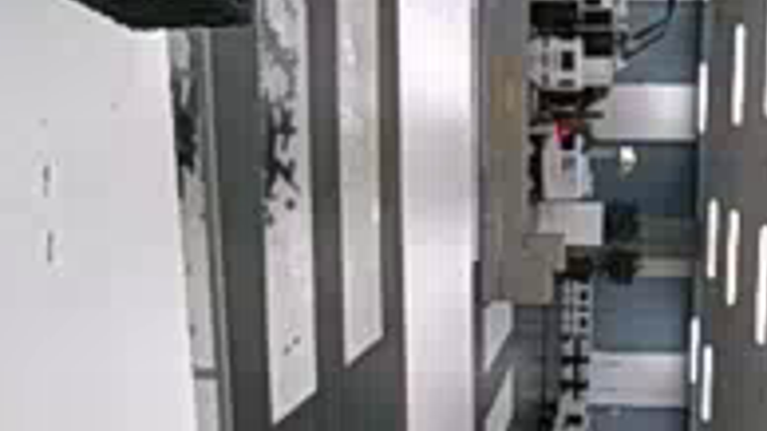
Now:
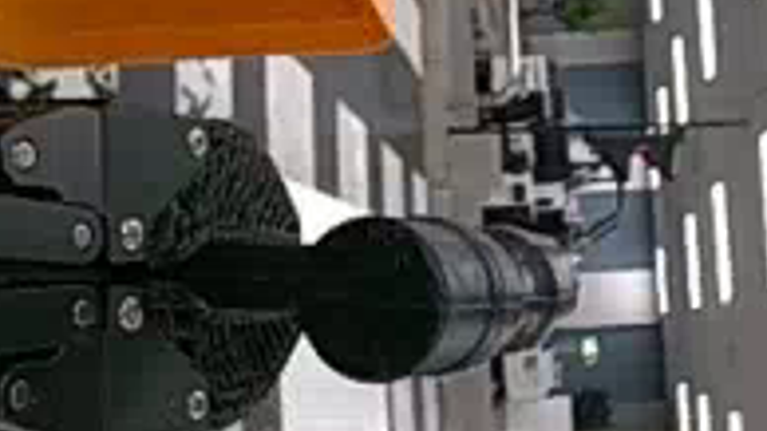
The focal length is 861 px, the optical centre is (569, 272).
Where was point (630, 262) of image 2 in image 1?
[672, 77]
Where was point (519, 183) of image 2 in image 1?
out of view
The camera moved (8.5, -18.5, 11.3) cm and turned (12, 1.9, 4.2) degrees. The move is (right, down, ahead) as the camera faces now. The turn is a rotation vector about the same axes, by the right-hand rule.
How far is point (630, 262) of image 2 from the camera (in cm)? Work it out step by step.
Match in image 1: (672, 77)
Lens distortion: small
Corrected for the turn = (672, 77) rotated by (-12, -1.9, -4.2) degrees = (633, 255)
Parallax in y = 255 - 262 = -7 px, too small to triangulate
Estimated depth ≈ 1357.8 cm
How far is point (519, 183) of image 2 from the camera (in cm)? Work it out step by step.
Match in image 1: out of view, so can't triangulate
Estimated depth ≈ 951.2 cm
